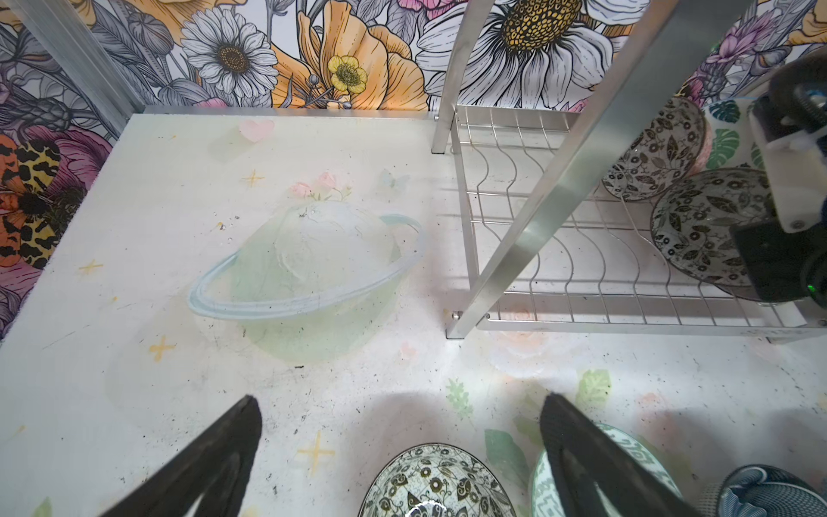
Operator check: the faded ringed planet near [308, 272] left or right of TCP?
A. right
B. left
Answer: B
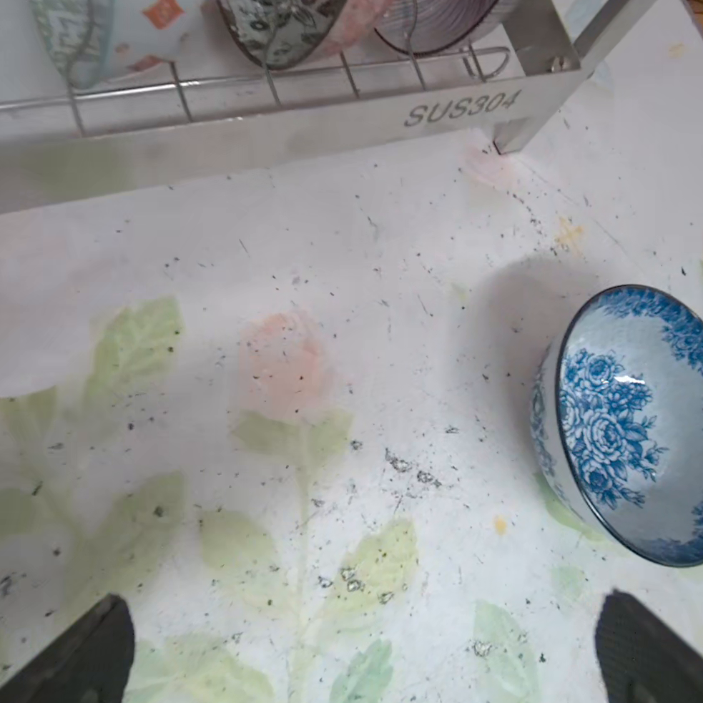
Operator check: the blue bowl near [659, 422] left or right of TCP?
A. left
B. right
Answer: B
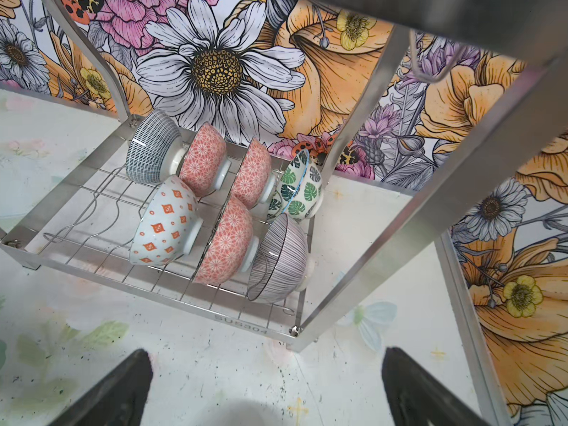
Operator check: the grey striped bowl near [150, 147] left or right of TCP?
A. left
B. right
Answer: A
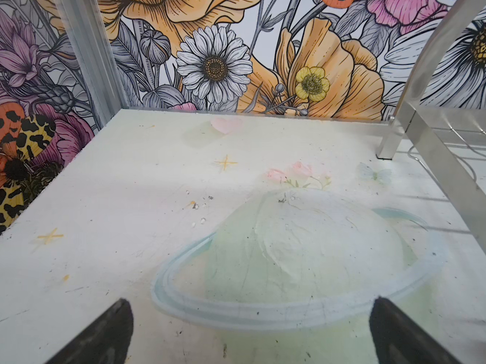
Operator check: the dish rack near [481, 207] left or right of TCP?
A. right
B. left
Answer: A
